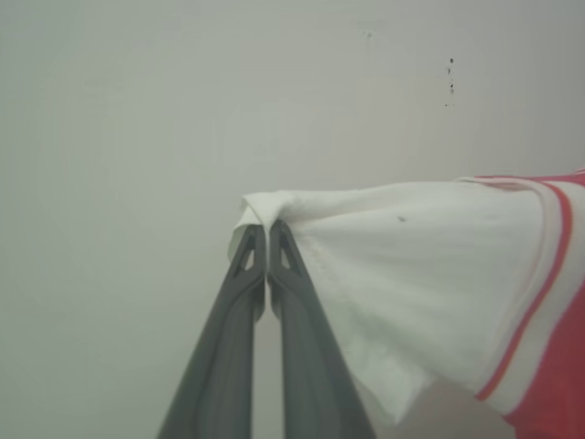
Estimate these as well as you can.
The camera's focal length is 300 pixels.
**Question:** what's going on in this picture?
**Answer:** a dark two-fingered gripper is pinching the edge of a white and red piece of fabric in front of a plain pale surface.

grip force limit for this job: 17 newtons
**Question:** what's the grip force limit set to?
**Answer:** the grip force limit is 17 newtons.

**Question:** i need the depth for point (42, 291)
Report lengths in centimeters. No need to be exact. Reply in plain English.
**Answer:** Point (42, 291) appears at a camera distance of 43 centimetres.

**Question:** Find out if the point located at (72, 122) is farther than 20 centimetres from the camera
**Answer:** Yep

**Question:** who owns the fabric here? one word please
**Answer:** unknown

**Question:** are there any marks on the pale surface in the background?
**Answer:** yes, there are a few small dark specks near the upper right.

